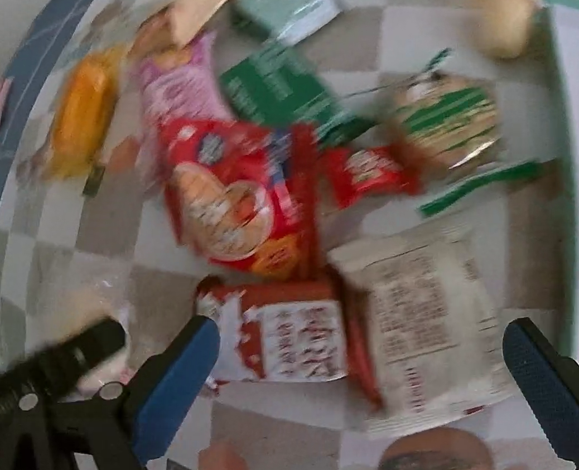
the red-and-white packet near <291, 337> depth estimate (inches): 5.0
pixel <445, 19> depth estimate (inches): 6.6
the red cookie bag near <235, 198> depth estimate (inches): 5.2
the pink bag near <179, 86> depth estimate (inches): 6.6
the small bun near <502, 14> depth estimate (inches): 5.0
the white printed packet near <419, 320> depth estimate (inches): 4.8
